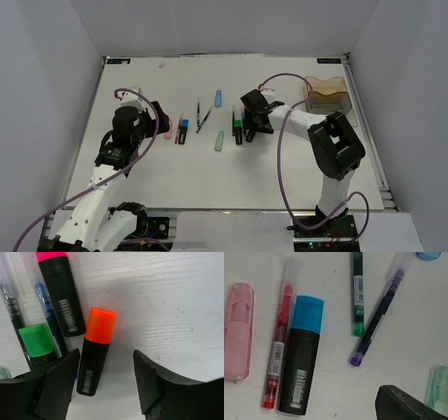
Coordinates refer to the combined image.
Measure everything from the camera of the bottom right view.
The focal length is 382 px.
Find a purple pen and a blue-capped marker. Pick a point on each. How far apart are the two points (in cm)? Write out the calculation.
Purple pen: at (377, 313), depth ≈ 36.7 cm
Blue-capped marker: at (299, 354), depth ≈ 32.7 cm
Difference in the image plane ≈ 8.6 cm
Depth difference = 36.7 − 32.7 = 4.0 cm
Straight-line distance = √(difference in the image plane² + depth difference²) = √(8.6² + 4.0²) = 9.5 cm
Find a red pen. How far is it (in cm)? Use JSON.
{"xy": [278, 346], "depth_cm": 33.1}
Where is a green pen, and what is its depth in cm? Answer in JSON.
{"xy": [357, 279], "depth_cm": 36.6}
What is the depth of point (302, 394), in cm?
32.3
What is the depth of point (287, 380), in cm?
32.4
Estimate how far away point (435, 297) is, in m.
0.40
